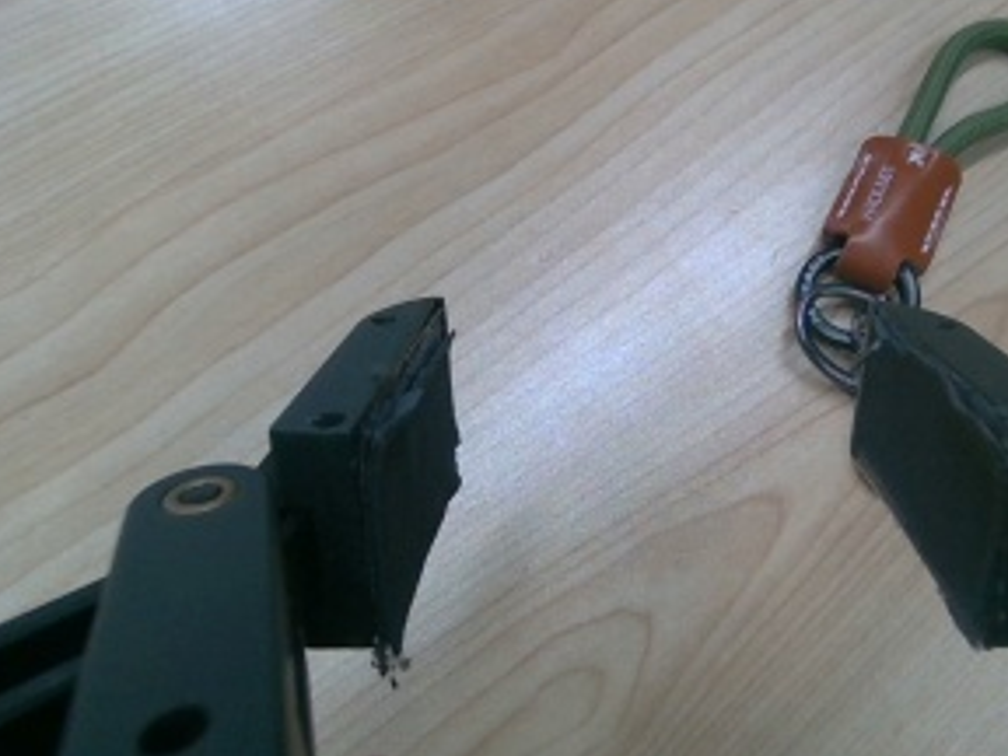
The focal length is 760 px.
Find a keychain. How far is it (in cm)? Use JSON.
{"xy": [894, 201], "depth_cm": 17.8}
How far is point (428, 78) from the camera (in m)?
0.20
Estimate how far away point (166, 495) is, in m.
0.07
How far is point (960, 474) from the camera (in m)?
0.09
